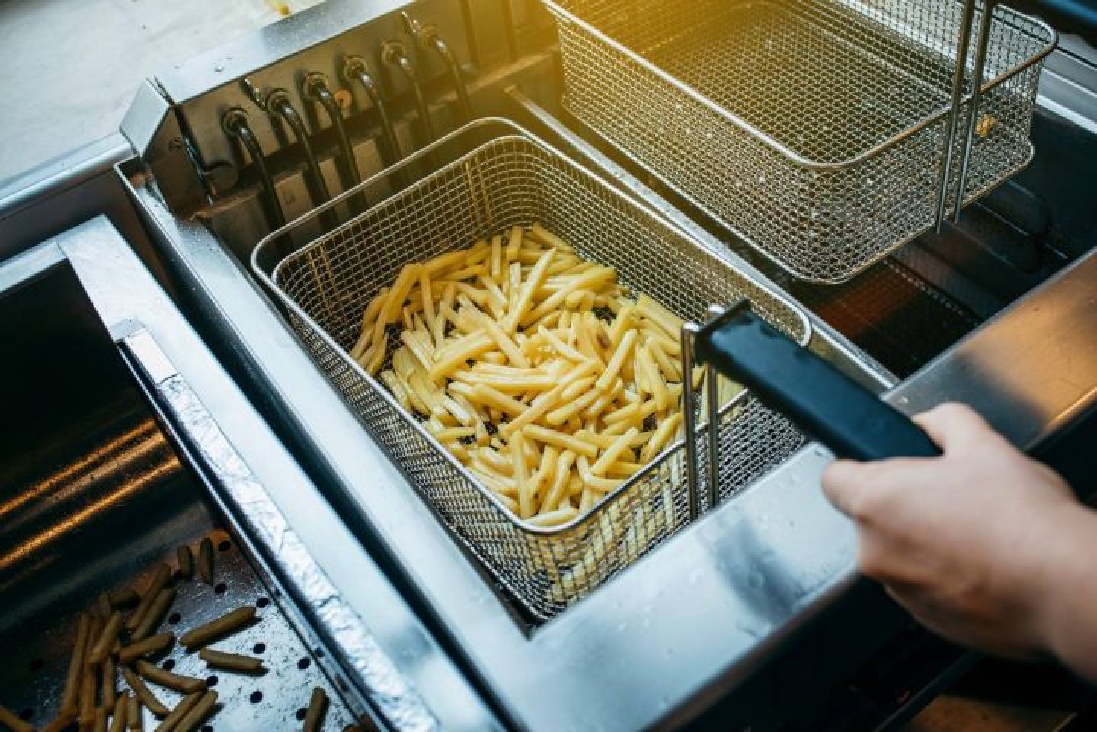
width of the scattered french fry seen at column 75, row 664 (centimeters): 0.9
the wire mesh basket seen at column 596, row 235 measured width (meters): 0.227
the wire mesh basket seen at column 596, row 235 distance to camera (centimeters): 105.6
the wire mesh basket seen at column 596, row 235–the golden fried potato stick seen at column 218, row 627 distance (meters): 0.363
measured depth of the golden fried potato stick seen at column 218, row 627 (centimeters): 102.9
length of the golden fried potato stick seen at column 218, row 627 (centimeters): 5.2
